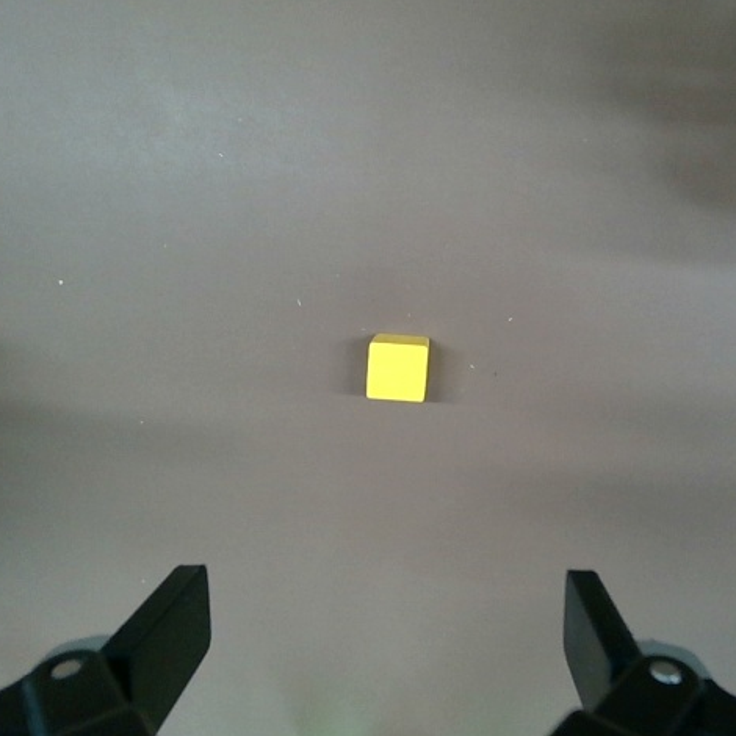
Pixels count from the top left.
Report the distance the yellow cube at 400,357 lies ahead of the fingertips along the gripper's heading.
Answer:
About 354 mm.
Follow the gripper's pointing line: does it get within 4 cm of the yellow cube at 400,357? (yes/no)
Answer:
Yes.
